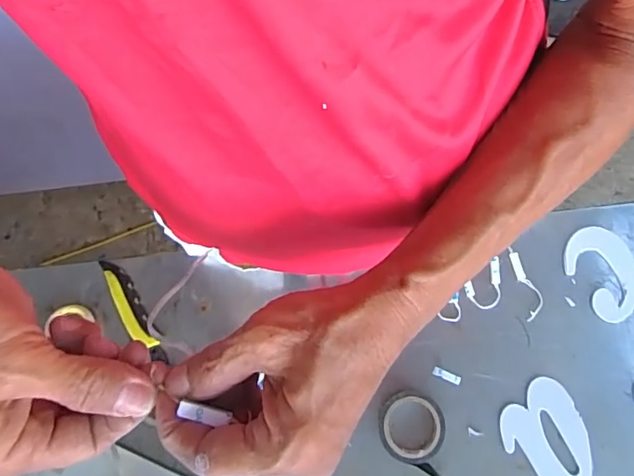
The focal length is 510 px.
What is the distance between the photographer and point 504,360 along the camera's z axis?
1.535 feet

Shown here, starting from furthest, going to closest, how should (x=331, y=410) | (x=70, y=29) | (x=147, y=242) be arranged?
(x=147, y=242) → (x=331, y=410) → (x=70, y=29)

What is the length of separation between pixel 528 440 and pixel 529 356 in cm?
7.0

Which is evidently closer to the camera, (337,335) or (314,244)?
(337,335)

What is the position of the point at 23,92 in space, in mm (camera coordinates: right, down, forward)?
(-703, -357, 1298)

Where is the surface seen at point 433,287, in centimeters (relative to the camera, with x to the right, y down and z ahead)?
(6.0, 2.5, 26.0)

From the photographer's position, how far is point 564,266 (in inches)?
18.69

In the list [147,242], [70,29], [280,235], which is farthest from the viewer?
[147,242]

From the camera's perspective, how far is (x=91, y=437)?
26.9cm

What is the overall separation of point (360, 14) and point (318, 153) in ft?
0.225

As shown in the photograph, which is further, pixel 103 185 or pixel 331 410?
pixel 103 185

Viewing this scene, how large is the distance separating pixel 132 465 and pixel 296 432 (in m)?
0.304

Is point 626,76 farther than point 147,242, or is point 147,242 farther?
point 147,242

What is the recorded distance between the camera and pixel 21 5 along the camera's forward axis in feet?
0.670

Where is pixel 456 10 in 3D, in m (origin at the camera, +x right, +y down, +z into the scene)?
(0.070, -0.115, 0.242)

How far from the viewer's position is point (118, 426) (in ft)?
0.901

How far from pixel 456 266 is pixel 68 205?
1.355m

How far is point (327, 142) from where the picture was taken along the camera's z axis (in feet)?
0.805

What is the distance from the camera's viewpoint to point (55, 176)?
53.41 inches

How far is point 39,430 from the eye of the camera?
0.258 m

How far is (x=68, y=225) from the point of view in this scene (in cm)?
137.5

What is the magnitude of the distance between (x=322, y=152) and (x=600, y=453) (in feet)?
1.245

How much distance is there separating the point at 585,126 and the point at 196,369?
0.241m
